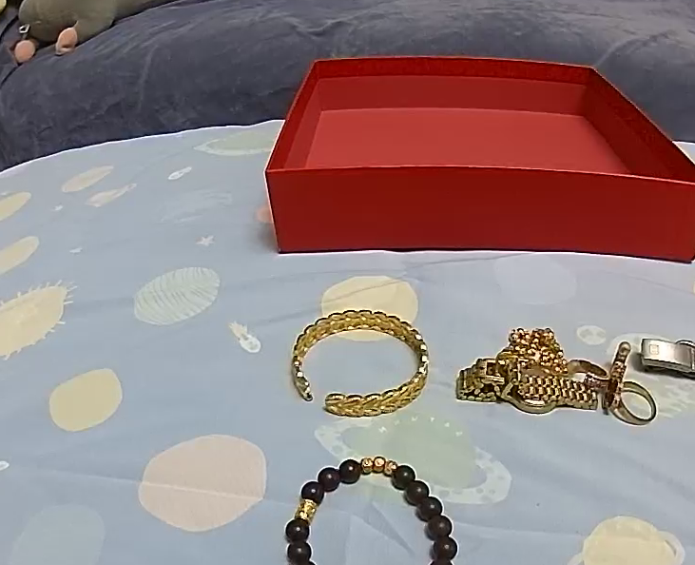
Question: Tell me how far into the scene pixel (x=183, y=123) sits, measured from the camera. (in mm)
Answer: approx. 965 millimeters

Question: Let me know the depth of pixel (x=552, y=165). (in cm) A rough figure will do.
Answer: approx. 40 centimeters

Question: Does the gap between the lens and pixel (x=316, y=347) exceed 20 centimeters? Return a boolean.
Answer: true

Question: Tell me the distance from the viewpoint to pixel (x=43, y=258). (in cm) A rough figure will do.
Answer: approx. 36 centimeters

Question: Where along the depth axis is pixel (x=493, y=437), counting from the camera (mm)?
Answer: approx. 212 millimeters

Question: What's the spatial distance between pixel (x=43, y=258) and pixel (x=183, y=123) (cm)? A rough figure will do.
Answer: approx. 67 centimeters

